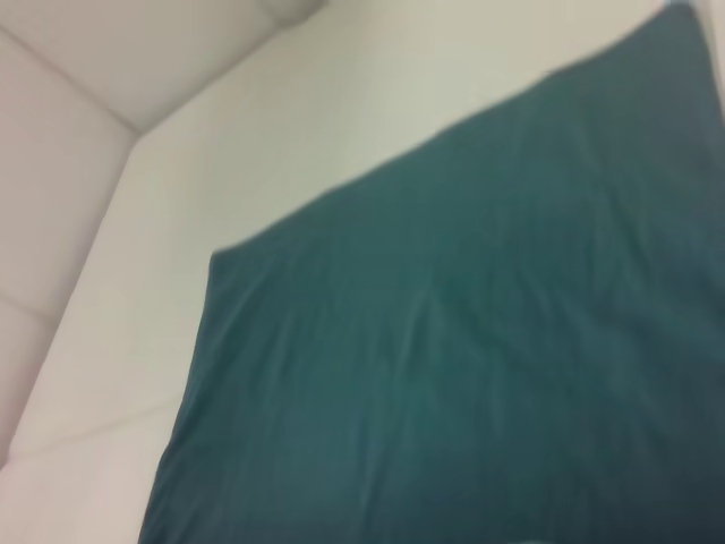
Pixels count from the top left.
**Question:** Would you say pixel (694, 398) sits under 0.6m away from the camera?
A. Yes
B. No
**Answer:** A

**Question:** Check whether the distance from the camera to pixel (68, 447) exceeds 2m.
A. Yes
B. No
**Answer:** B

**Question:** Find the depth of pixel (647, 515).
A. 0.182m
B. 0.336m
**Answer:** B

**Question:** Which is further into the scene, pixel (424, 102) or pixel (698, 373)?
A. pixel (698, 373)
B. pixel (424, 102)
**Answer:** B

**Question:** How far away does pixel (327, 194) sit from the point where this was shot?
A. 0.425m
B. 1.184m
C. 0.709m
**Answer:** C

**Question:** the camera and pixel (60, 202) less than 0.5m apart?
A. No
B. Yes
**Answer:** A

